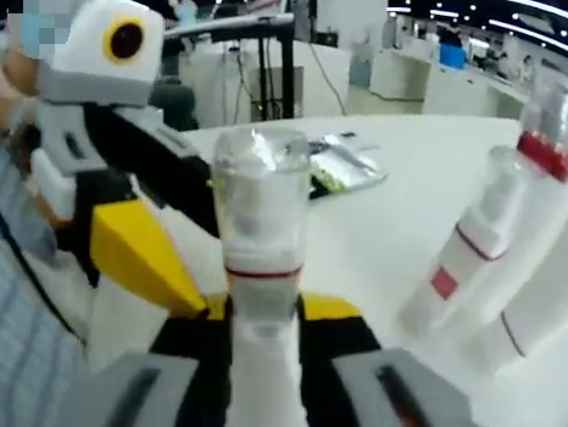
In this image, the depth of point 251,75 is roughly 1519 mm.
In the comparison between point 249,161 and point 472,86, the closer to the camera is point 249,161.
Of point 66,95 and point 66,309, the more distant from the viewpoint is point 66,309.
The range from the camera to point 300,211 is 80 mm.
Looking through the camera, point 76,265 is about 166 mm away.
